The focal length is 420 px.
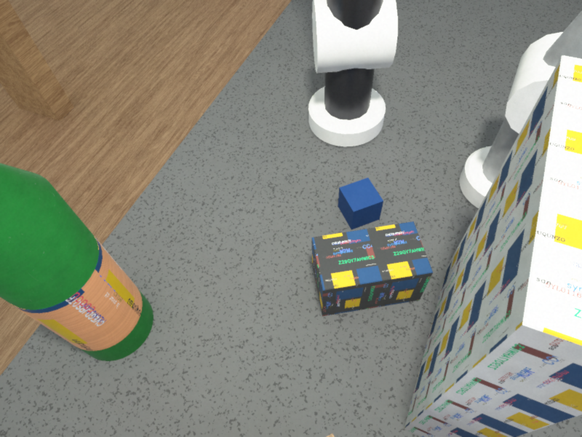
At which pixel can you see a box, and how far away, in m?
[369,268], 0.452 m

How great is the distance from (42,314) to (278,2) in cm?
216.2

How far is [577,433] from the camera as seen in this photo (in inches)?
16.55

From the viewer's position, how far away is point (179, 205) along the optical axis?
0.608 meters

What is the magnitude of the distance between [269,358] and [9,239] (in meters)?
0.290

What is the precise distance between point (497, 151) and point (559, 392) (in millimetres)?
372

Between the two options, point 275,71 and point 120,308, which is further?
point 275,71

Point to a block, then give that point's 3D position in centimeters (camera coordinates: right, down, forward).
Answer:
[360, 203], at (8.9, -1.9, 54.0)

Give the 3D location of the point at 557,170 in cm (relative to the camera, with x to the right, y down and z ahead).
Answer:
(14.3, -2.6, 22.6)

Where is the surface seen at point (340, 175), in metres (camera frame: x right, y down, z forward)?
(0.074, -0.064, 0.623)

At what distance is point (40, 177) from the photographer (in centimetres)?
33.1

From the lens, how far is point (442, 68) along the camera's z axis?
2.452 ft

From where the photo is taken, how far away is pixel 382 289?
18.22 inches

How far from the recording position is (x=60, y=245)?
329 mm

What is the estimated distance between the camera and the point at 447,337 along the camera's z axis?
35.4 cm

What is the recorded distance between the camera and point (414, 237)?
47.1 centimetres

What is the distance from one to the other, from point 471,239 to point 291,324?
0.223m

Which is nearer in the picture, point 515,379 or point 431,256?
point 515,379

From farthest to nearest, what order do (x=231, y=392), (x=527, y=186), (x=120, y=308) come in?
(x=231, y=392) → (x=120, y=308) → (x=527, y=186)
